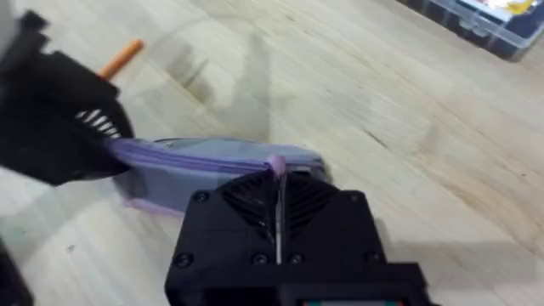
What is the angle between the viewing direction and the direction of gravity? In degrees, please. 20
